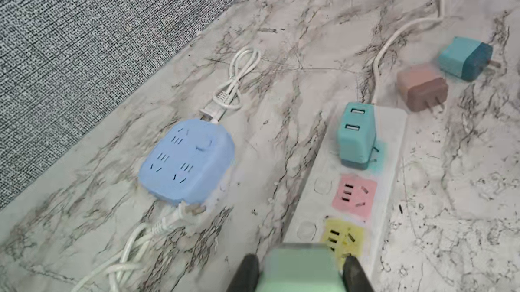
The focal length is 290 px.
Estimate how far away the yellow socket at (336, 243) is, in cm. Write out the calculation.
Actual span ~ 3.3 cm
Opposite edges: (321, 240), (362, 248)
Apparent span = sqrt((362 - 321)**2 + (248 - 240)**2) = 42 px
Depth = focal length * actual span / apparent span = 290 * 3.3 / 42 = 22.8 cm
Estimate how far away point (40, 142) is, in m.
0.451
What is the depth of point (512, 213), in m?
0.243
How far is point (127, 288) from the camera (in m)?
0.283
